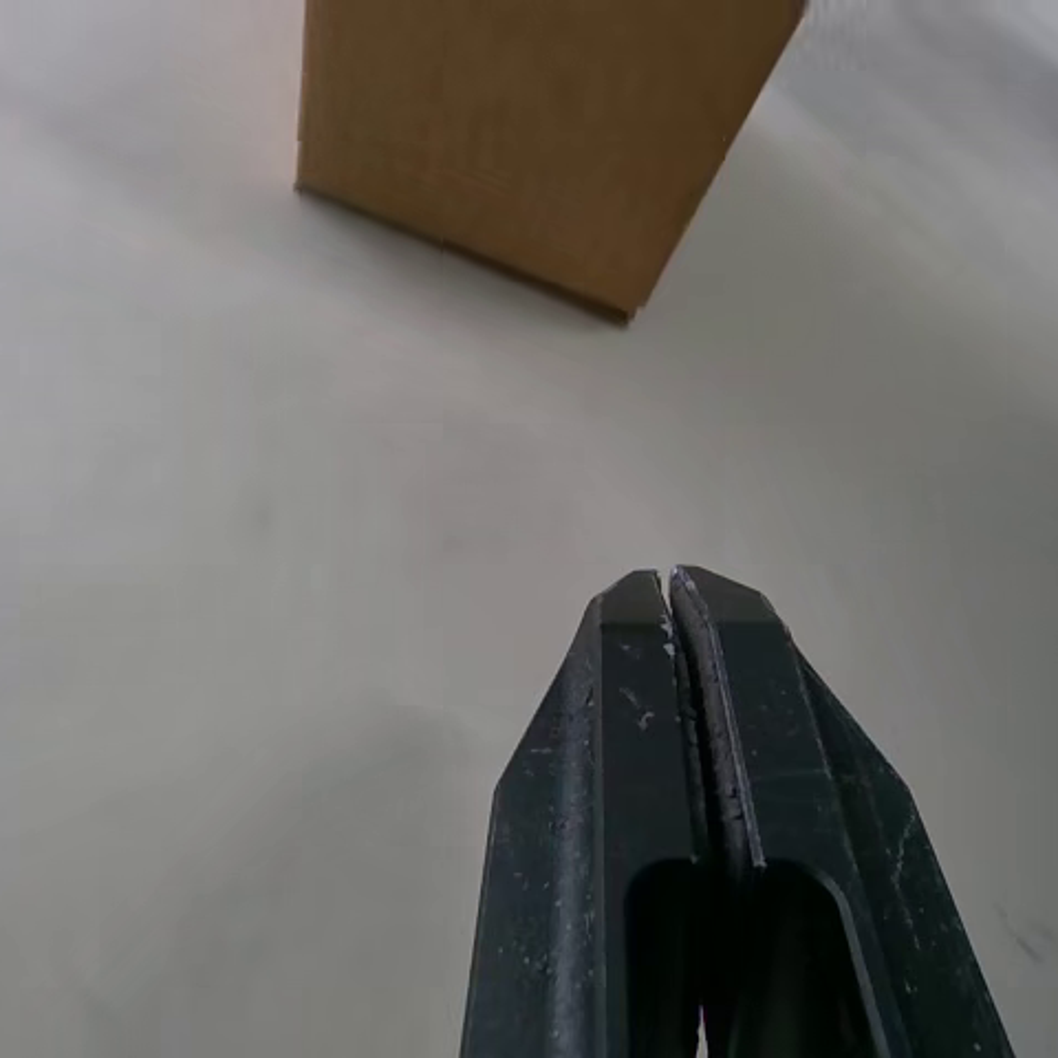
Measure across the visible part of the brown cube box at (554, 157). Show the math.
Real size ≈ 7.3 cm
Endpoints: (300, 157), (721, 157)
Apparent size = 721 - 300 = 421 px
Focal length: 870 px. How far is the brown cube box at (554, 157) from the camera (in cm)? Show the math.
Distance = focal length · real size / apparent size = 870 · 7.3 / 421 = 15.1 cm
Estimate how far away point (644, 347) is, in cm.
16.8
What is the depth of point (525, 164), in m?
0.15
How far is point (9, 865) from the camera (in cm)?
9.2
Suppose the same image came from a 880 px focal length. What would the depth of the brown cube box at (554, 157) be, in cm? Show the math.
Distance = focal length · real size / apparent size = 880 · 7.3 / 421 = 15.3 cm
